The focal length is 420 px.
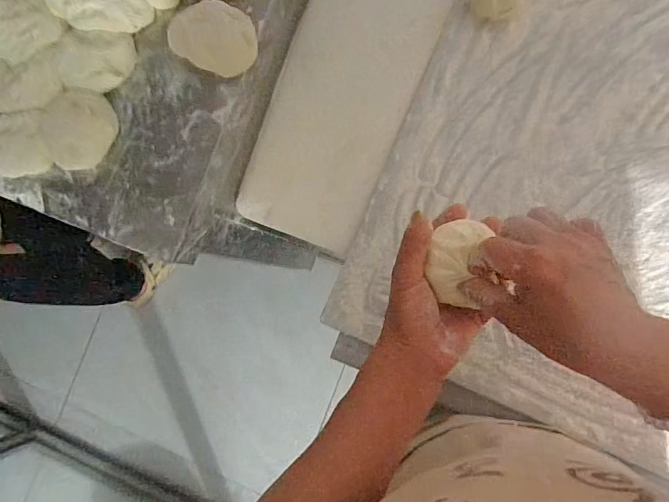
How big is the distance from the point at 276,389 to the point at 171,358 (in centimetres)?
34.9

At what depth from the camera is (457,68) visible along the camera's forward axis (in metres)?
0.482

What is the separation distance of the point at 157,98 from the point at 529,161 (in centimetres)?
40.2

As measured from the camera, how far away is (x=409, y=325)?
30.4 centimetres

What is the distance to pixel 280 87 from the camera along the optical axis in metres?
0.520

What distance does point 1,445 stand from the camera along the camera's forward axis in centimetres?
137.2

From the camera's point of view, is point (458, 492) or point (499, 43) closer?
point (458, 492)

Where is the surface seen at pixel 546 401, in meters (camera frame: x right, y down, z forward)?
(0.226, 0.160, 0.436)

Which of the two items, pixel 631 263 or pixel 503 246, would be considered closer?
pixel 503 246

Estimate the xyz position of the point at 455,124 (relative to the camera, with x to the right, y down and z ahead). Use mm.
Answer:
(140, -144, 479)

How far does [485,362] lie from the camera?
45.3 centimetres

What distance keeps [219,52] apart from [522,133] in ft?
1.086

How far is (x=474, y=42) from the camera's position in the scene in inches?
18.88

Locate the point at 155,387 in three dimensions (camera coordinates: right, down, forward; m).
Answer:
(-0.583, 0.450, 1.431)

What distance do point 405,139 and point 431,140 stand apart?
1.19 inches

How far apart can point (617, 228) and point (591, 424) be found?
208 mm

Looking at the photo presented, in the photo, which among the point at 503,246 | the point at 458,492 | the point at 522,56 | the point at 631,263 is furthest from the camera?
the point at 522,56

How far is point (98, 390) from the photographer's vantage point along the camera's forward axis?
1444mm

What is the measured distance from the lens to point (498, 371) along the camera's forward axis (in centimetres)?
45.0

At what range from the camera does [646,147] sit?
0.439m

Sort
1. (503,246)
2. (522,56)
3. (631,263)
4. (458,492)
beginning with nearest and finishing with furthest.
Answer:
(458,492) < (503,246) < (631,263) < (522,56)

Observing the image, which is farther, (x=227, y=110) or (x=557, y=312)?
(x=227, y=110)

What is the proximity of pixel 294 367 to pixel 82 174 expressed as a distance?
3.535 ft
